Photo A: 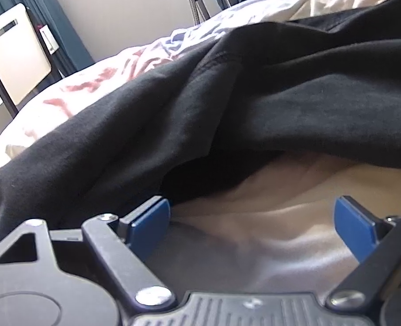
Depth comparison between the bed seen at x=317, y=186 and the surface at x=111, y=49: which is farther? surface at x=111, y=49
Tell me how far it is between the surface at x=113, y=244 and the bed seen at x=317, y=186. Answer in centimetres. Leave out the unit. 17.6
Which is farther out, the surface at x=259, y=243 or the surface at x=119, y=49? surface at x=119, y=49
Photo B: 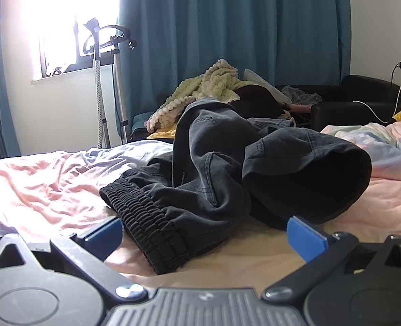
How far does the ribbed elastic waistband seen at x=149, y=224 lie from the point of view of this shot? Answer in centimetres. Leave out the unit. 30.3
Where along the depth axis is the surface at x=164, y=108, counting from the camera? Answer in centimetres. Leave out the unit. 132.9
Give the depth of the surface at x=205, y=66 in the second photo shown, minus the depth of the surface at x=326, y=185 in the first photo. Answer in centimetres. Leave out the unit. 134.8
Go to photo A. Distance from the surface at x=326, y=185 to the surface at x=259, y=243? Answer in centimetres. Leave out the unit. 6.2
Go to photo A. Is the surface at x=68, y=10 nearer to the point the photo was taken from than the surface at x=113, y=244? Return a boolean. False
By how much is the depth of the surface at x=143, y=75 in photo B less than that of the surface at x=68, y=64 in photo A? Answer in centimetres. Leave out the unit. 28.1
